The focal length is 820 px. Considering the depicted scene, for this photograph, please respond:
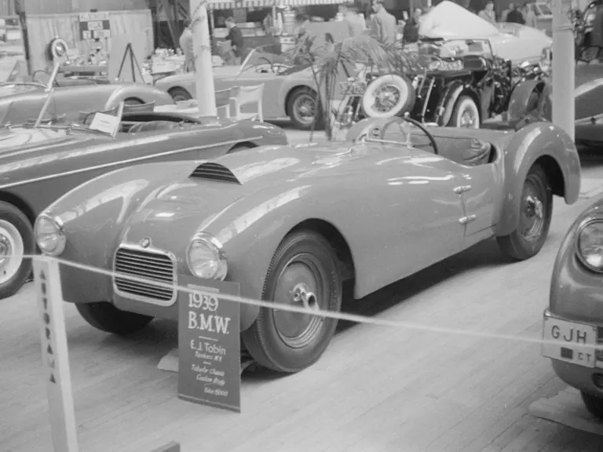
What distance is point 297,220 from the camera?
3.75 m

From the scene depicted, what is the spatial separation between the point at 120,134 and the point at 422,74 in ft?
17.5

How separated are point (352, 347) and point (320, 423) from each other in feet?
2.82

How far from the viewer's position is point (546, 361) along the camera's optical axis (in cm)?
386

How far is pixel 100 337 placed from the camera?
4578 mm

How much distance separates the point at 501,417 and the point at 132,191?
7.06ft

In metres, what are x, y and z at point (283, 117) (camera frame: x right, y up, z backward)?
(-0.29, 1.78, -13.46)

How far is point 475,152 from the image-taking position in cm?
528

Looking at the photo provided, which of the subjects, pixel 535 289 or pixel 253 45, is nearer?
pixel 535 289

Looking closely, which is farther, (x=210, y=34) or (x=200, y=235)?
(x=210, y=34)

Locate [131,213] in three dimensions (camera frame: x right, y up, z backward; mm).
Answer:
(-852, 65, -4117)

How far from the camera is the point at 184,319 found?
3.07m

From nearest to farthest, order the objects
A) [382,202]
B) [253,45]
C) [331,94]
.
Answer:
1. [382,202]
2. [331,94]
3. [253,45]

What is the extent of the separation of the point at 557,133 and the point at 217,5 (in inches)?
592

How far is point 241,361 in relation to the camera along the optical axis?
3877 millimetres

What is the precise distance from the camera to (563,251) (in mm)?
3014

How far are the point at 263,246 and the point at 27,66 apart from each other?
52.3ft

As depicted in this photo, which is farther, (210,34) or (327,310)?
(210,34)

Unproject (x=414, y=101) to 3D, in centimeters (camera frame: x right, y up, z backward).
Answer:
(140, 153, -1012)

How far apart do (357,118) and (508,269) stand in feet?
18.1

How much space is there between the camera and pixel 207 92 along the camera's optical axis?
9133 mm

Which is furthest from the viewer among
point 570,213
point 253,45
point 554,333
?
point 253,45

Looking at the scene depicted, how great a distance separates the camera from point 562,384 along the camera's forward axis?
359cm
